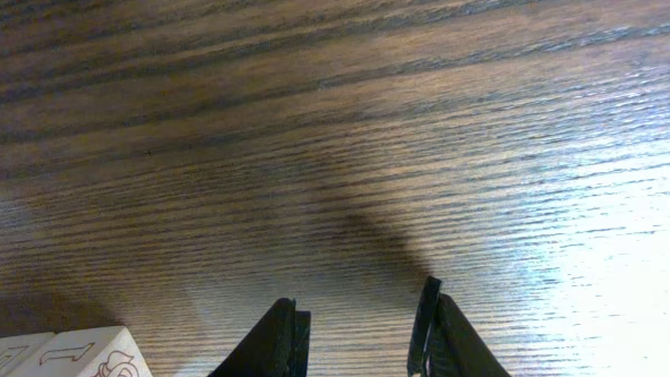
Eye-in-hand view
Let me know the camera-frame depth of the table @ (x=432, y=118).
about 3.4 in

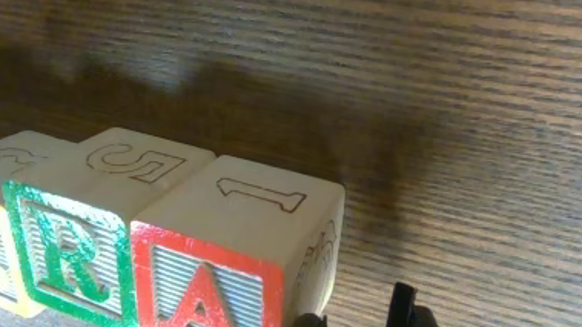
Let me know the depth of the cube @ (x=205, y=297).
about 3.5 in

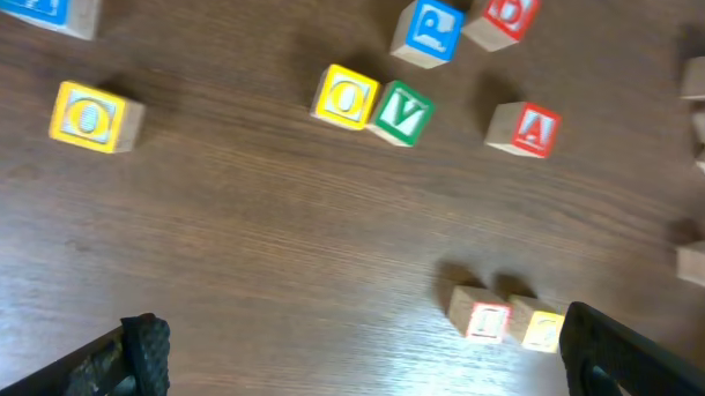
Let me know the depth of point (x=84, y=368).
about 2.6 in

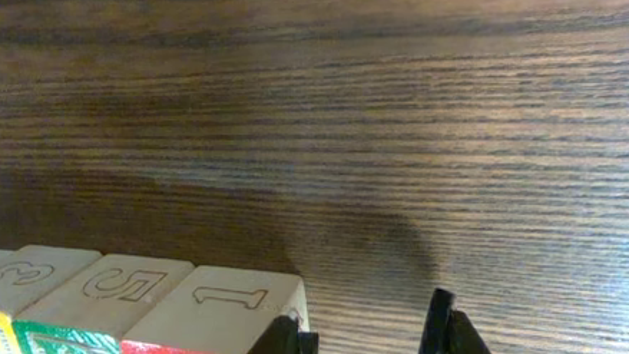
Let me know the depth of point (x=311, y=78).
about 3.8 in

